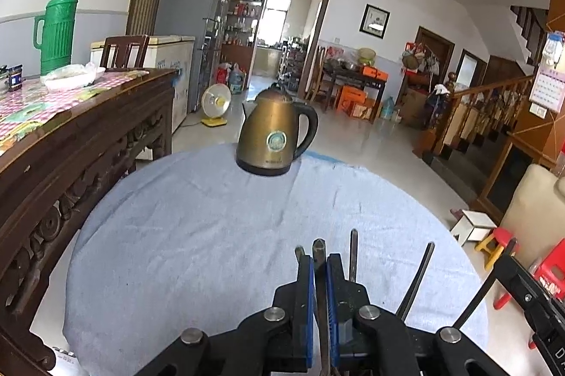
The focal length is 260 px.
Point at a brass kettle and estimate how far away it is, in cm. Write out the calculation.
Pixel: (266, 149)
Opposite edges: (245, 170), (292, 100)
Apparent span = sqrt((292 - 245)^2 + (170 - 100)^2) = 84 px
Real span: about 21.9 cm
Distance = focal length * real span / apparent span = 260 * 21.9 / 84 = 67.8 cm
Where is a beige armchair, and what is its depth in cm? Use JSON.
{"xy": [533, 207], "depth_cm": 148.6}
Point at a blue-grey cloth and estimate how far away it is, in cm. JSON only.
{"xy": [192, 240], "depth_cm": 43.3}
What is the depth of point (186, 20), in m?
2.201
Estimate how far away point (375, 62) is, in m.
4.363
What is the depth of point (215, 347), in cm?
6.3
